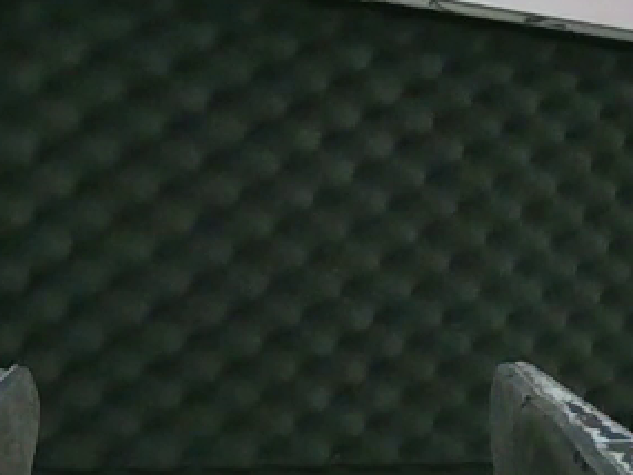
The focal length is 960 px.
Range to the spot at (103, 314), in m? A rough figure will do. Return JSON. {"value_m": 0.37}
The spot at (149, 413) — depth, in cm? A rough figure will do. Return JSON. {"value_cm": 38}
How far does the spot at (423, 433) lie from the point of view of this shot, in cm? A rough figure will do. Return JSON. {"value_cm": 43}
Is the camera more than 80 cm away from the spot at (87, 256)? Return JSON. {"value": false}
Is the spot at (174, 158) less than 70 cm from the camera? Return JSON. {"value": true}
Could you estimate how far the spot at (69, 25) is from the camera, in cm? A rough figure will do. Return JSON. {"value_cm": 34}
